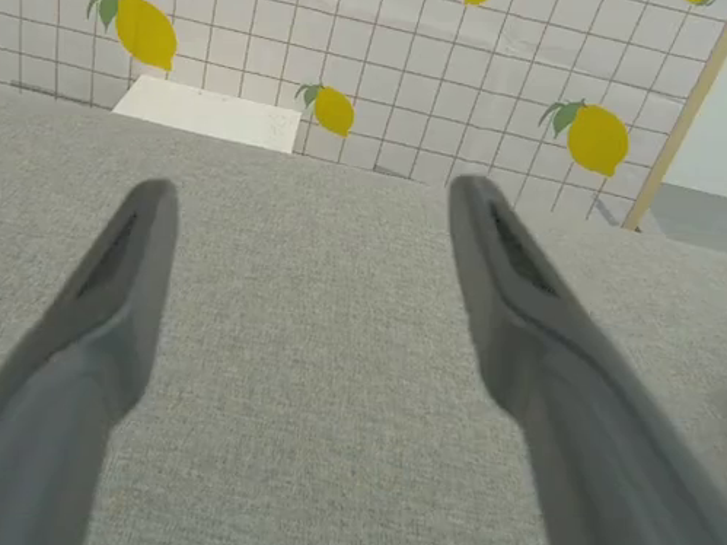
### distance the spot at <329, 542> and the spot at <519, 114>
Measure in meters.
0.785

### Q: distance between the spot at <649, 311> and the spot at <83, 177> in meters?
0.282

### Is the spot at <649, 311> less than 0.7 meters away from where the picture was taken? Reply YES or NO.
YES

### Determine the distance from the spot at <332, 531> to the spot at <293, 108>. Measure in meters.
0.764

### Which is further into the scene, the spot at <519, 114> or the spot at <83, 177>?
spot at <519, 114>

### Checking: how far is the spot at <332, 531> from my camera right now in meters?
0.223

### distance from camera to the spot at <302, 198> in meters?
0.366

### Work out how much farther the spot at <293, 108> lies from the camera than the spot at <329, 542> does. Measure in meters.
0.704

